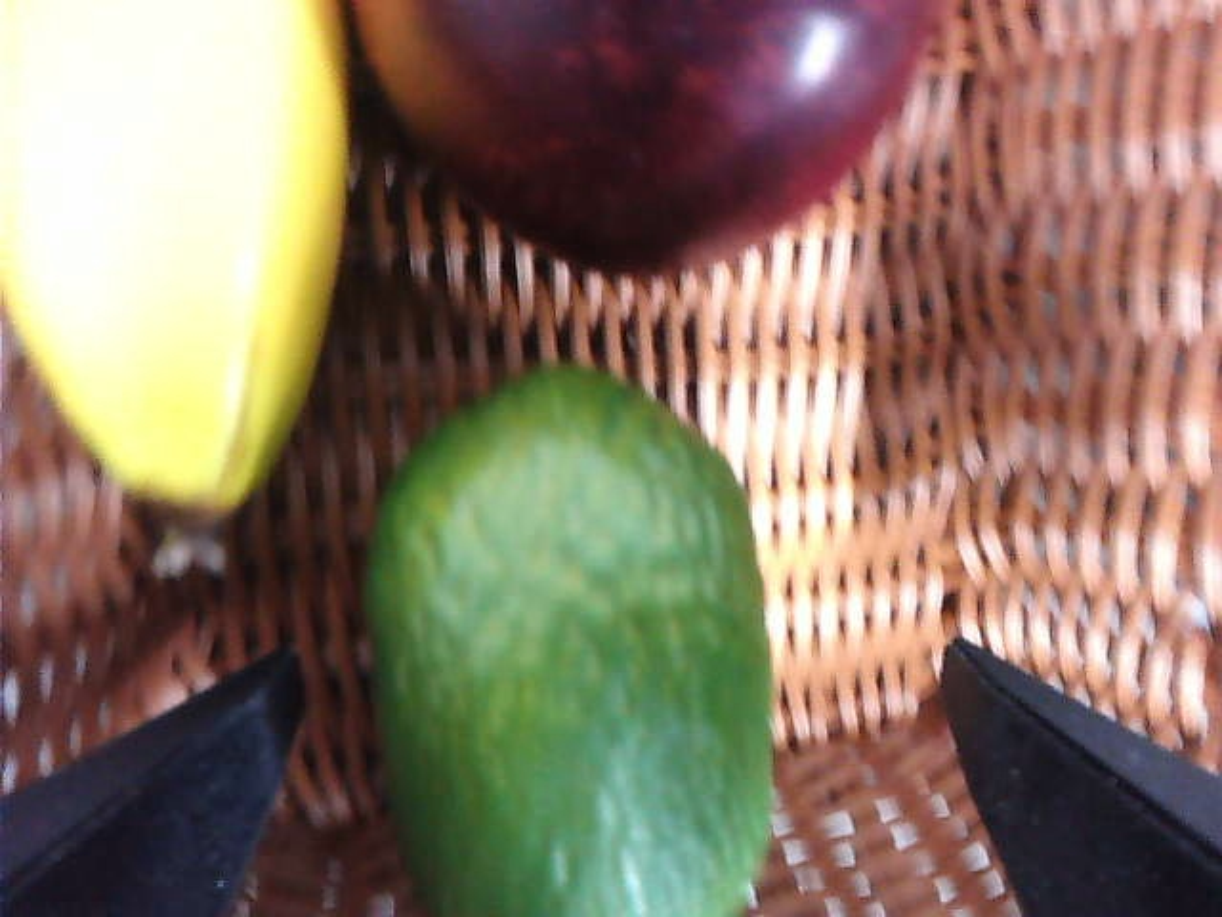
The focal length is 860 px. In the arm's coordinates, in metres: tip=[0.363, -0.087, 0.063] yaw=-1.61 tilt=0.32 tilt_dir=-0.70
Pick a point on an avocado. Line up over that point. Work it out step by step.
Avocado: at (569, 652)
Going straight down, the gripper lands at: (632, 666)
Error right in the picture ≈ -0.011 m
Error up in the picture ≈ 0.010 m
Picture right, in the arm's axes = (cos(yaw), sin(yaw)) = (cos(-1.61), sin(-1.61)) = (-0.039, -0.999)
Picture up, in the arm's axes = (-sin(yaw), cos(yaw)) = (0.999, -0.039)
Move = error right * picture right + error up * picture up = -0.011 * (-0.039, -0.999) + 0.010 * (0.999, -0.039) = (0.010, 0.011) m
Target = tip + move = (0.363, -0.087) + (0.010, 0.011) = (0.373, -0.076) m
Length of the move = sqrt(0.010^2 + 0.011^2) = 0.015 m
Lined up already (within 0.02 m)? 0.015 < 0.02, so yes
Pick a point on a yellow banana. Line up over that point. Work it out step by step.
Yellow banana: at (174, 230)
Going straight down, the gripper lands at: (632, 666)
Error right in the picture ≈ -0.054 m
Error up in the picture ≈ 0.059 m
Picture right, in the arm's axes = (cos(yaw), sin(yaw)) = (cos(-1.61), sin(-1.61)) = (-0.039, -0.999)
Picture up, in the arm's axes = (-sin(yaw), cos(yaw)) = (0.999, -0.039)
Move = error right * picture right + error up * picture up = -0.054 * (-0.039, -0.999) + 0.059 * (0.999, -0.039) = (0.061, 0.052) m
Target = tip + move = (0.363, -0.087) + (0.061, 0.052) = (0.424, -0.035) m
Length of the move = sqrt(0.061^2 + 0.052^2) = 0.080 m
Lined up already (within 0.02 m)? 0.080 >= 0.02, so no
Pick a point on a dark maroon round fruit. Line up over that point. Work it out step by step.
Dark maroon round fruit: at (640, 106)
Going straight down, the gripper lands at: (632, 666)
Error right in the picture ≈ -0.005 m
Error up in the picture ≈ 0.069 m
Picture right, in the arm's axes = (cos(yaw), sin(yaw)) = (cos(-1.61), sin(-1.61)) = (-0.039, -0.999)
Picture up, in the arm's axes = (-sin(yaw), cos(yaw)) = (0.999, -0.039)
Move = error right * picture right + error up * picture up = -0.005 * (-0.039, -0.999) + 0.069 * (0.999, -0.039) = (0.069, 0.002) m
Target = tip + move = (0.363, -0.087) + (0.069, 0.002) = (0.432, -0.085) m
Length of the move = sqrt(0.069^2 + 0.002^2) = 0.069 m
Lined up already (within 0.02 m)? 0.069 >= 0.02, so no
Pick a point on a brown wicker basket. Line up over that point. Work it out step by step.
Brown wicker basket: at (898, 480)
Going straight down, the gripper lands at: (632, 666)
Error right in the picture ≈ 0.056 m
Error up in the picture ≈ 0.021 m
Picture right, in the arm's axes = (cos(yaw), sin(yaw)) = (cos(-1.61), sin(-1.61)) = (-0.039, -0.999)
Picture up, in the arm's axes = (-sin(yaw), cos(yaw)) = (0.999, -0.039)
Move = error right * picture right + error up * picture up = 0.056 * (-0.039, -0.999) + 0.021 * (0.999, -0.039) = (0.019, -0.057) m
Target = tip + move = (0.363, -0.087) + (0.019, -0.057) = (0.382, -0.144) m
Length of the move = sqrt(0.019^2 + (-0.057)^2) = 0.060 m
Lined up already (within 0.02 m)? 0.060 >= 0.02, so no
